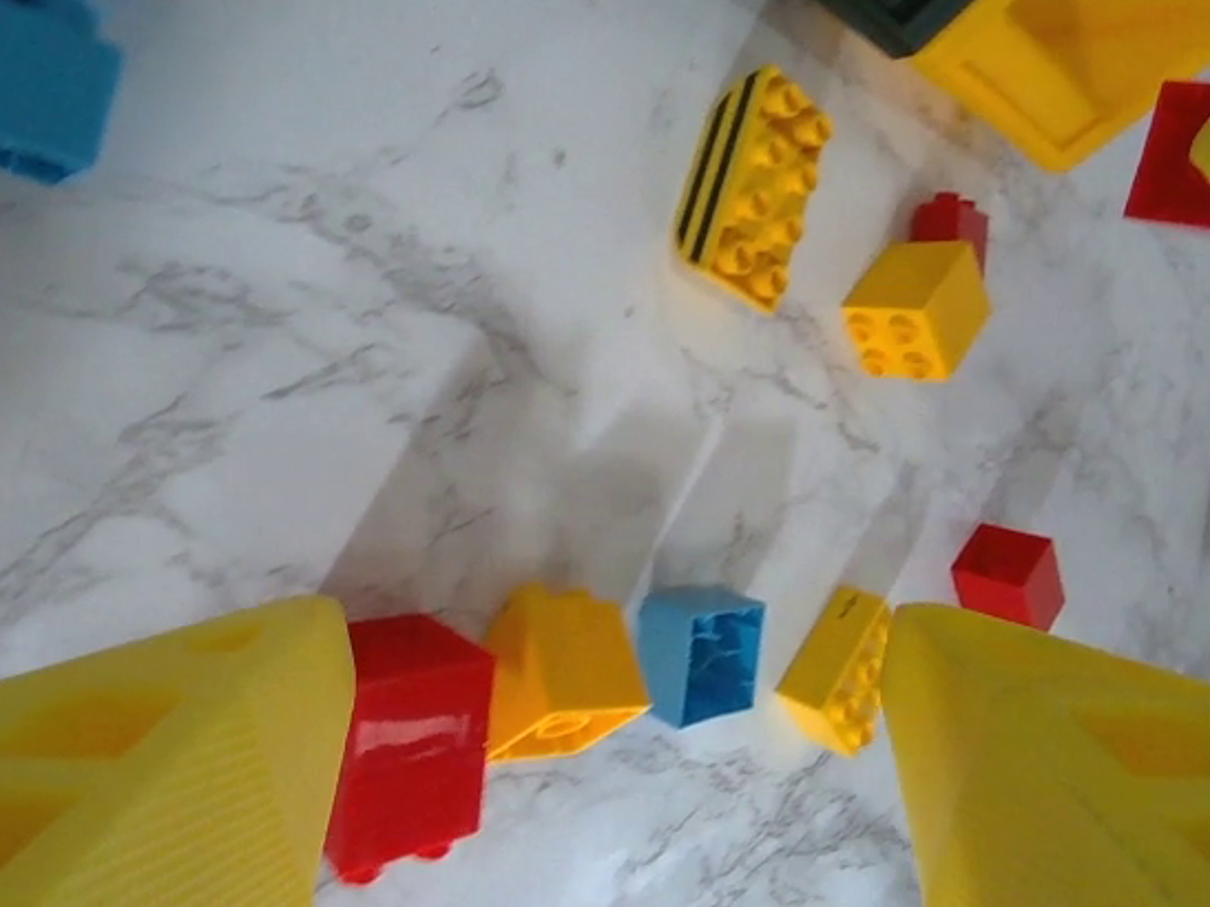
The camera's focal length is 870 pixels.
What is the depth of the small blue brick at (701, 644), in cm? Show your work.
True span: about 3.6 cm
Opposite edges: (701, 587), (701, 720)
Apparent span = 720 - 587 = 133 px
Depth = focal length * true span / apparent span = 870 * 3.6 / 133 = 23.5 cm
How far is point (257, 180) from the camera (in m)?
0.172
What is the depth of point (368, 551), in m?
0.194
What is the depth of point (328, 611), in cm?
8.9
